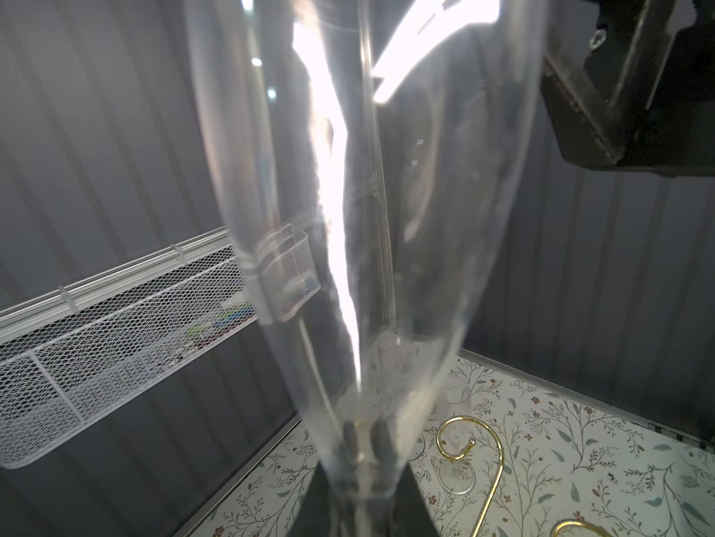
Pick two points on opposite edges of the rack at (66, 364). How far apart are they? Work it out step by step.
Physical span ~ 16.3 cm
Edges: (69, 286), (116, 408)
Span in the image = sqrt((116 - 69)**2 + (408 - 286)**2) = 131 px
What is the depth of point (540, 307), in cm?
69.2
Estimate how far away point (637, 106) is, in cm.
12.0
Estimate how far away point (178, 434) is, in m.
0.553
